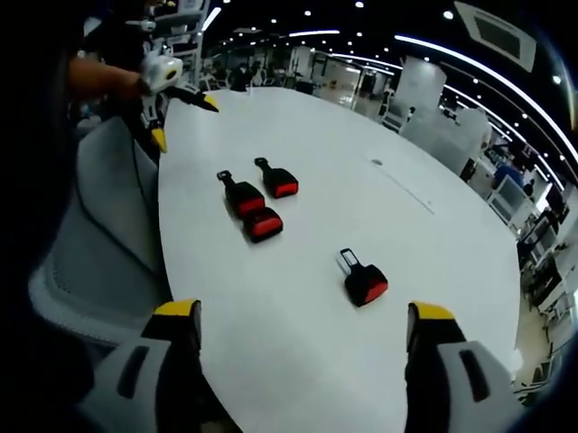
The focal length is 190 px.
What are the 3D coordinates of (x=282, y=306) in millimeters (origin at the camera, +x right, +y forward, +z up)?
(-16, 218, -105)

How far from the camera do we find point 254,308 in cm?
21.1

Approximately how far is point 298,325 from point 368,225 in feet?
0.74

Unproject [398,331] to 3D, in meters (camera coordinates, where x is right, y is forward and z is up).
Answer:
(0.144, 0.205, -0.154)

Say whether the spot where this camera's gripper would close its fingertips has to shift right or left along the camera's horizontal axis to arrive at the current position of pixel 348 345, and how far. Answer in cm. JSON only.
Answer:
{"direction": "right", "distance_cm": 6.0}

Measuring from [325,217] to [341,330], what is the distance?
0.640 ft

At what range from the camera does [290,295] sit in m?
0.23

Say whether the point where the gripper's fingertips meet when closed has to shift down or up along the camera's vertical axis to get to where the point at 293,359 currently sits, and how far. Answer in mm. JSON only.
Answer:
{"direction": "down", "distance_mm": 94}

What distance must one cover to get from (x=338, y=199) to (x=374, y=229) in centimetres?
9.6

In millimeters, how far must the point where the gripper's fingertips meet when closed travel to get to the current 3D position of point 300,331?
101

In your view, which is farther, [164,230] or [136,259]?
[164,230]

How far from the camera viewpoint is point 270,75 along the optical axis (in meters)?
3.70

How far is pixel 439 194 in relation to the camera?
1.671 ft

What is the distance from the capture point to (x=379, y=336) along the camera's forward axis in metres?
0.20

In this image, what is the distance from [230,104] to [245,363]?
1127 millimetres

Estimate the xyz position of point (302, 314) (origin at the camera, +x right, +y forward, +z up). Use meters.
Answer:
(0.009, 0.215, -0.115)

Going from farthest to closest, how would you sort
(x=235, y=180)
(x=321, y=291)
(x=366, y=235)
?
(x=235, y=180) → (x=366, y=235) → (x=321, y=291)

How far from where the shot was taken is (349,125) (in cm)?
83.1

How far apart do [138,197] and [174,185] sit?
9.0 centimetres

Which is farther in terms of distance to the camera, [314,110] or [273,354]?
[314,110]

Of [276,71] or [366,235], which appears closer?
[366,235]

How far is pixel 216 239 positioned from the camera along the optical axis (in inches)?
10.67

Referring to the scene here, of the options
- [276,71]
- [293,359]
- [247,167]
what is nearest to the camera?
[293,359]

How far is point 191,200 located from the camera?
1.047 ft

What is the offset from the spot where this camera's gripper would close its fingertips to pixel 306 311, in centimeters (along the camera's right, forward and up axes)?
(1.0, 9.2, -5.1)

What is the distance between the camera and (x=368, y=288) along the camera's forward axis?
21.7 centimetres

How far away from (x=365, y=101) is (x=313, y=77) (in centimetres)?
143.3
